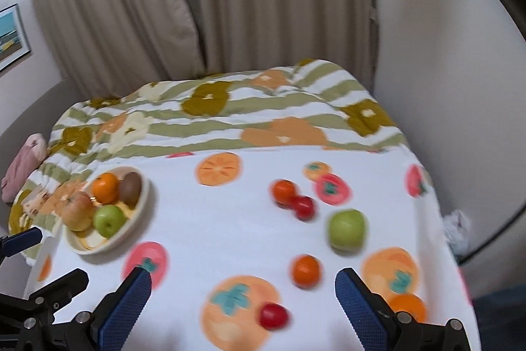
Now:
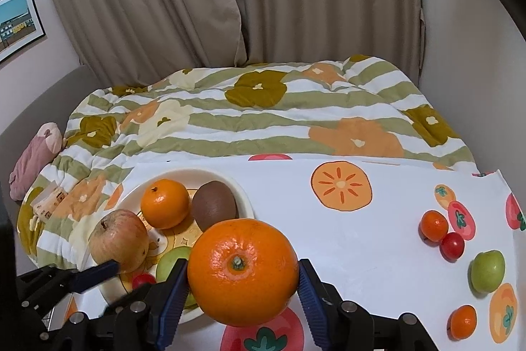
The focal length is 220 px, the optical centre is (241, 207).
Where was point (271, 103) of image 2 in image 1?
[216, 111]
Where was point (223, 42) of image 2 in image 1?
[183, 57]
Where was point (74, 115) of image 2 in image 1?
[57, 127]
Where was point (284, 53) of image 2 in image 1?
[239, 63]
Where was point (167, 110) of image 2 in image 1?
[133, 121]
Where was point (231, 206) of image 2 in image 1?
[137, 186]
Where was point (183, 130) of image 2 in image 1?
[143, 139]
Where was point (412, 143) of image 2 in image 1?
[339, 135]
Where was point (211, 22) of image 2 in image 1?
[172, 39]
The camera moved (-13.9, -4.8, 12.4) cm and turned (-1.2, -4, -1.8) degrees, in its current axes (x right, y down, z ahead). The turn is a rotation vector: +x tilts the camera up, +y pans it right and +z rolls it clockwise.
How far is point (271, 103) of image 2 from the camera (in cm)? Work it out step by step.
Match in image 1: (216, 111)
Lens distortion: too large to triangulate
Estimated depth ≈ 72.0 cm
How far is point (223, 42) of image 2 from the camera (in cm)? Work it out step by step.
Match in image 1: (183, 57)
Lens distortion: too large to triangulate
Estimated depth ≈ 86.5 cm
